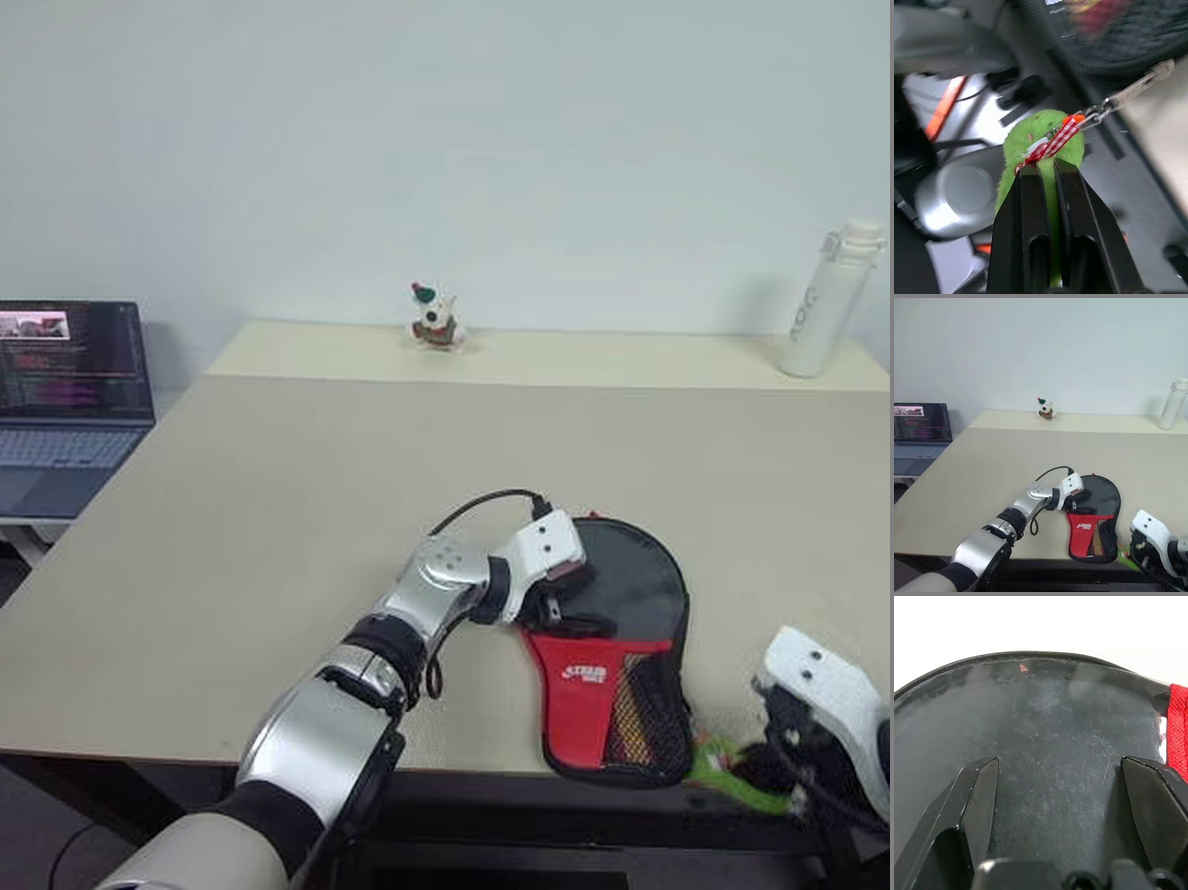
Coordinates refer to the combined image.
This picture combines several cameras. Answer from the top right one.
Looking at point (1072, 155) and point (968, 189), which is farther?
point (968, 189)

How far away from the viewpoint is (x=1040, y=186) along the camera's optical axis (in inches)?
2.91

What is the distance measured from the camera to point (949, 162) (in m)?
0.280

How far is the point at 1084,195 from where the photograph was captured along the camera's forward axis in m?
0.074

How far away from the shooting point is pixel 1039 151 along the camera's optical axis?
0.316 ft

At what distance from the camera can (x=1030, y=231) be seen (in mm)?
62

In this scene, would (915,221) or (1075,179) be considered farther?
(915,221)

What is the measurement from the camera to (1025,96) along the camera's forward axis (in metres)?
0.851

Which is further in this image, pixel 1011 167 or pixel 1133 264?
pixel 1011 167

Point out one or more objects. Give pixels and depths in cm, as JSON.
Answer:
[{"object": "small green zip-pull tag", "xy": [1031, 137], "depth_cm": 10.0}]

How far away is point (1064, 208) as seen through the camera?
7.0 cm

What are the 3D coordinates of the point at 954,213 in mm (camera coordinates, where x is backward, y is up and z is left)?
(-255, -72, 94)

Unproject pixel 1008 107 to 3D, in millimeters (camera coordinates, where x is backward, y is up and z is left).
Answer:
(-884, 147, 119)

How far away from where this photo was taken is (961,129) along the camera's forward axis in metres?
0.984

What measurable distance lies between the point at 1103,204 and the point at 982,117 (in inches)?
36.43

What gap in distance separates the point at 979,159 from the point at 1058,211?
0.235m
